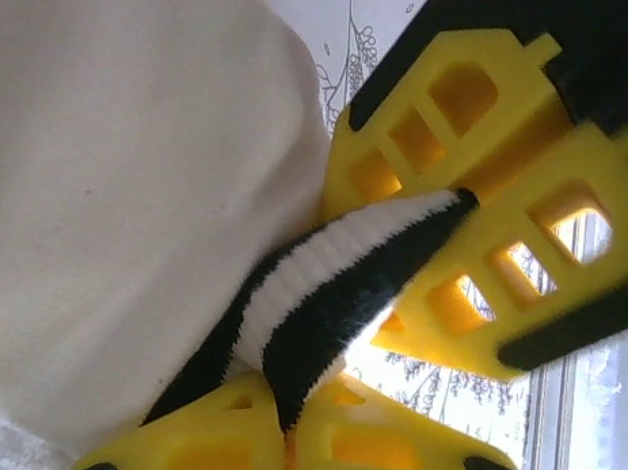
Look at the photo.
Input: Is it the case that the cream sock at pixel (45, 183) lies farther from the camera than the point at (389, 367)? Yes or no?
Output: No.
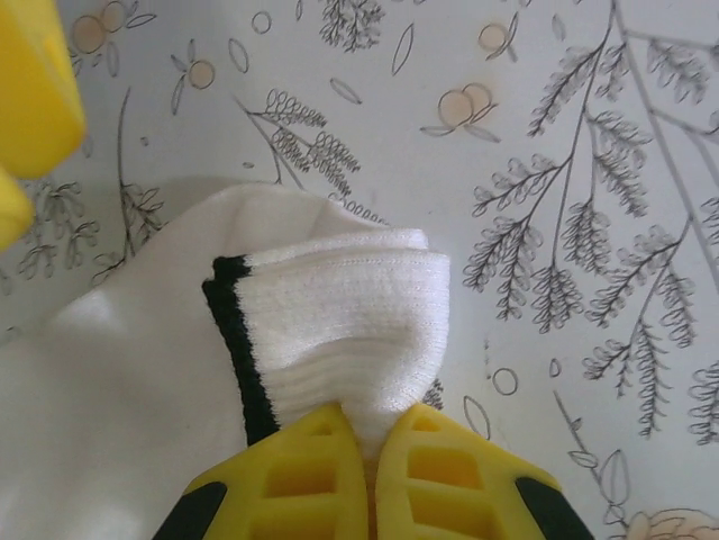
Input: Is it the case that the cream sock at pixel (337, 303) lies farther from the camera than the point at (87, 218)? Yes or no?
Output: No.
